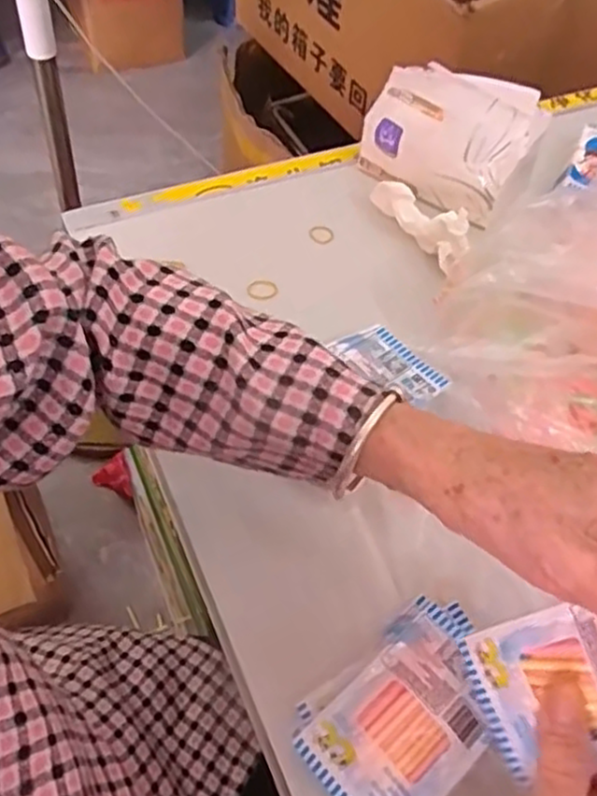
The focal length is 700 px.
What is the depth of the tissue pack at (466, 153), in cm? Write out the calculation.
Endpoints: (378, 95), (517, 164)
True size ≈ 12.8 cm
Size in pixels = sqrt((517 - 378)^2 + (164 - 95)^2) = 155 px
Depth = focal length * true size / size in pixels = 700 * 12.8 / 155 = 57.8 cm
